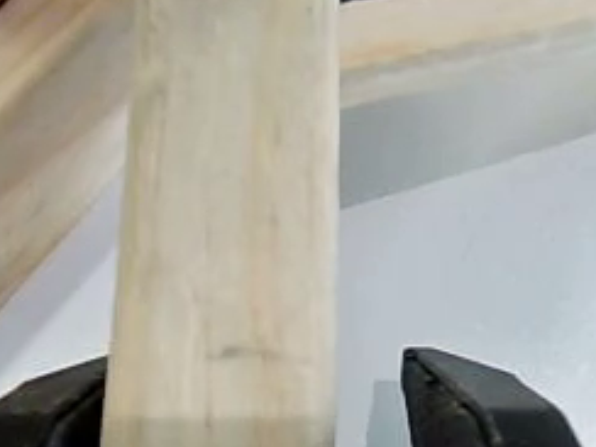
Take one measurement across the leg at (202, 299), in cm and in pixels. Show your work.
Real span: about 2.4 cm
Edge pixels: (116, 297), (335, 304)
Span in pixels = sqrt((335 - 116)^2 + (304 - 297)^2) = 219 px
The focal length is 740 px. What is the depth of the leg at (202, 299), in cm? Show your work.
Distance = focal length * real span / span in pixels = 740 * 2.4 / 219 = 8.1 cm
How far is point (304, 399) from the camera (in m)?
0.074
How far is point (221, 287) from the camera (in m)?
0.078
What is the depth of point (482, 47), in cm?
11.3
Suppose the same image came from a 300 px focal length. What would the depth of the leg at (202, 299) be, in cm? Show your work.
Distance = focal length * real span / span in pixels = 300 * 2.4 / 219 = 3.3 cm
